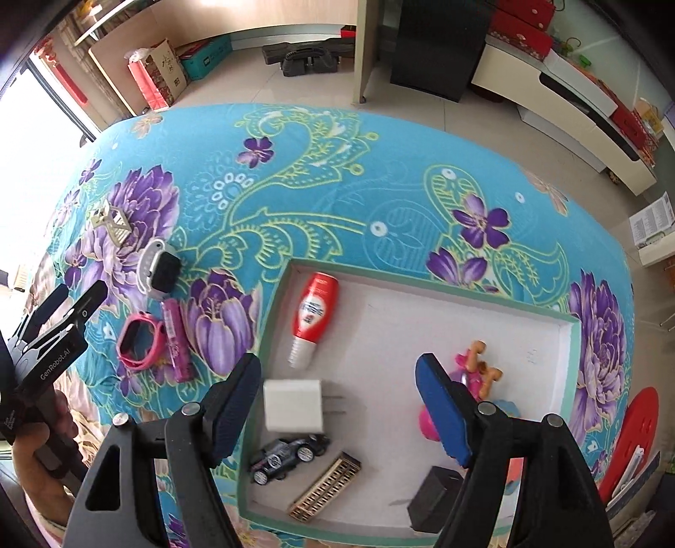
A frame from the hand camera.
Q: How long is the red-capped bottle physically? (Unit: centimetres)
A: 7.5 centimetres
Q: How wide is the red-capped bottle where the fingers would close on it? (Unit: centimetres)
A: 2.5 centimetres
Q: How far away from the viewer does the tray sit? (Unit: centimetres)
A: 20.7 centimetres
